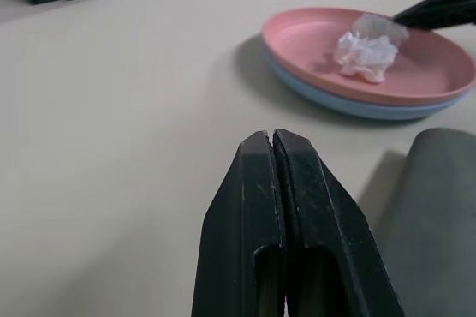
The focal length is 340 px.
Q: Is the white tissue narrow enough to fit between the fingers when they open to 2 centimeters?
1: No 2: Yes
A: 1
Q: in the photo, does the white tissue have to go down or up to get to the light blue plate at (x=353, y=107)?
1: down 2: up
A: 1
